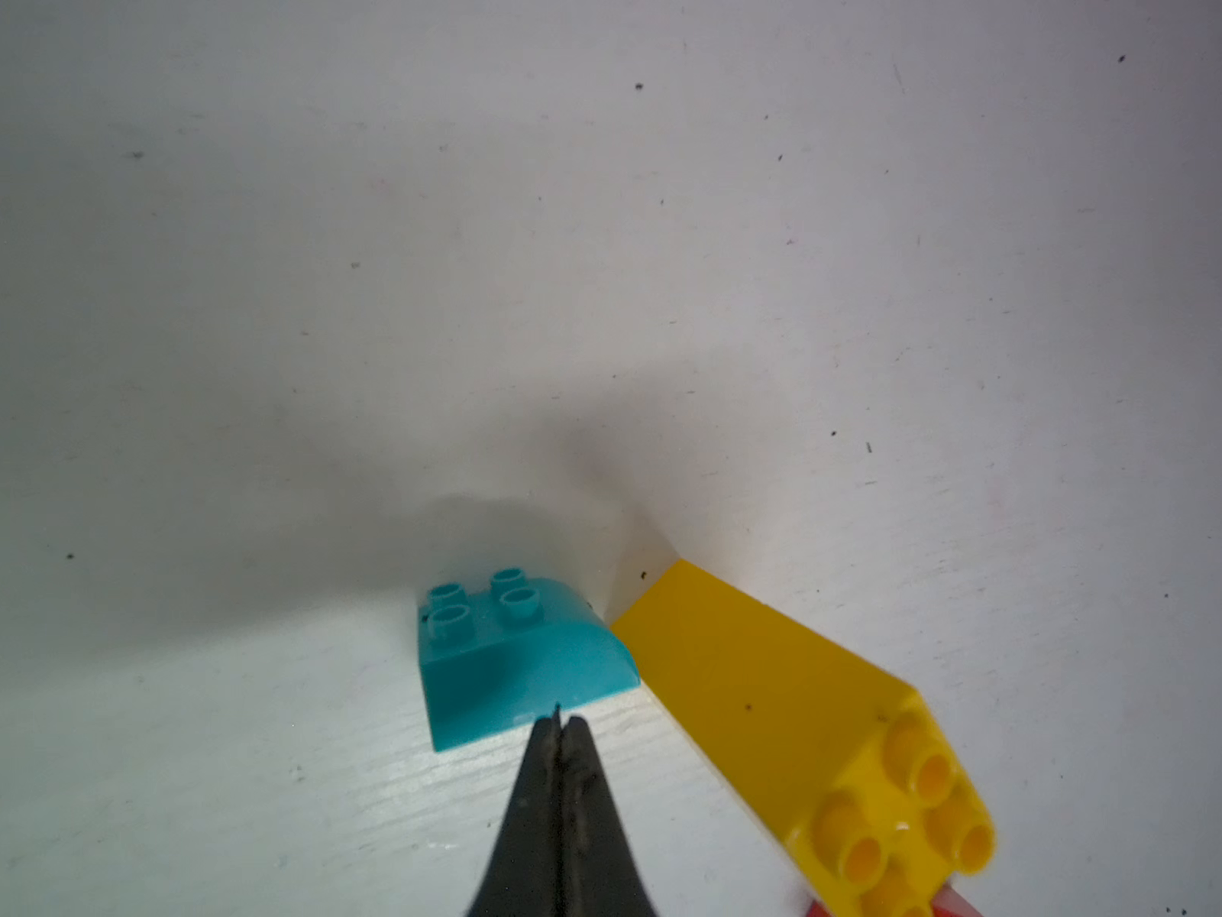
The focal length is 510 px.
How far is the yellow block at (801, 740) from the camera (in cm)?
8.5
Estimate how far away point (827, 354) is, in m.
0.163
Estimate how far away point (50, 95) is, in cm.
10.7
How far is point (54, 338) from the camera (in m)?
0.110
